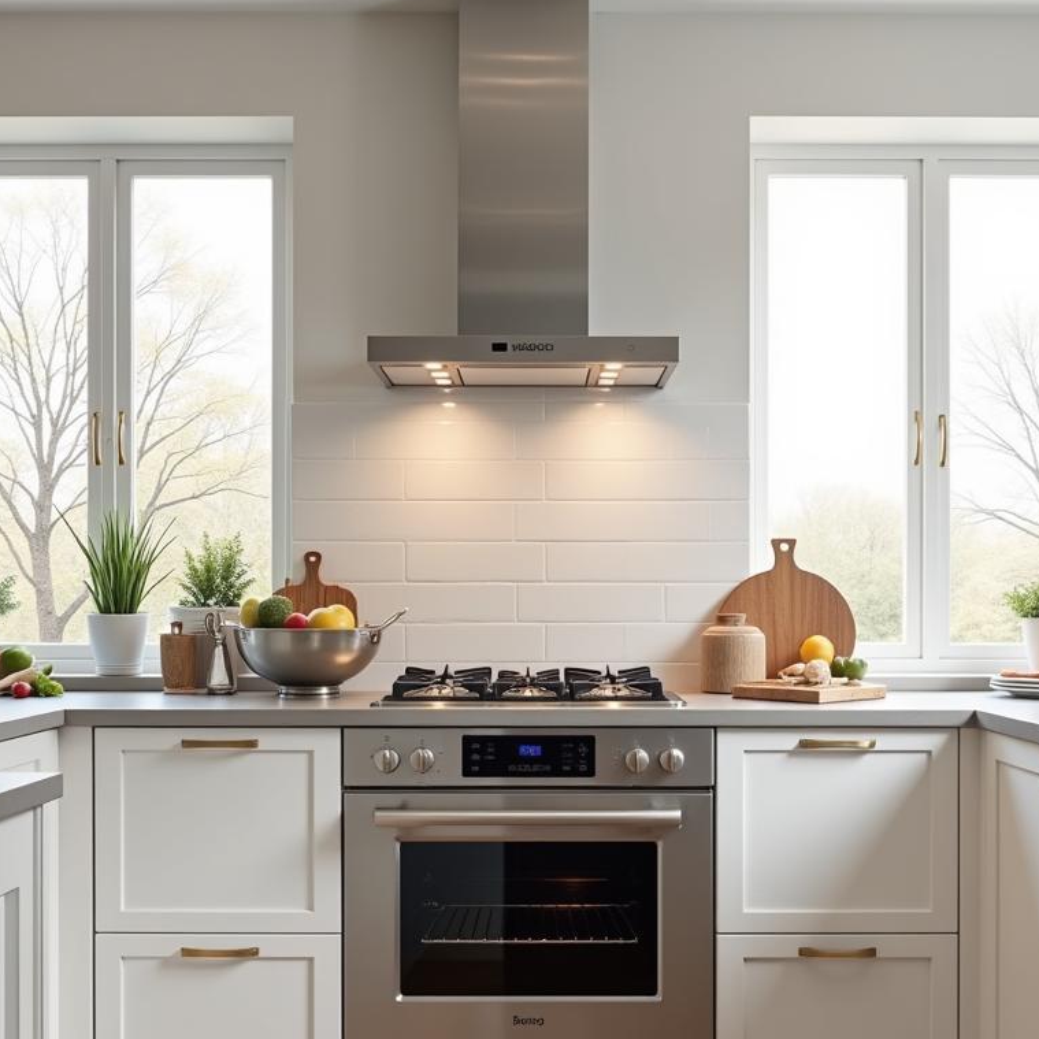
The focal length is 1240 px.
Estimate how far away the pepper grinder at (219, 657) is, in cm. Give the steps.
Edges: (219, 610), (221, 695)
Physical size ≈ 20.1 cm
Size in the image = √((221 − 219)² + (695 − 610)²) = 85 px
Distance from the camera = focal length × physical size ÷ size in the image = 1240 × 20.1 ÷ 85 = 293.2 cm
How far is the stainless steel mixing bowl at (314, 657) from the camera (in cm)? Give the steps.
Edges: (225, 629), (405, 615)
Physical size ≈ 39.5 cm
Size in the image = √((405 − 225)² + (629 − 615)²) = 181 px
Distance from the camera = focal length × physical size ÷ size in the image = 1240 × 39.5 ÷ 181 = 270.6 cm
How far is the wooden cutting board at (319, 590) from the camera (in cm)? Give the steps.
Edges: (302, 562), (357, 614)
Physical size ≈ 18.9 cm
Size in the image = √((357 − 302)² + (614 − 562)²) = 76 px
Distance from the camera = focal length × physical size ÷ size in the image = 1240 × 18.9 ÷ 76 = 308.4 cm
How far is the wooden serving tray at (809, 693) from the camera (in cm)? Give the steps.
Edges: (731, 692), (886, 692)
Physical size ≈ 34.3 cm
Size in the image = 886 − 731 = 155 px
Distance from the camera = focal length × physical size ÷ size in the image = 1240 × 34.3 ÷ 155 = 274.4 cm
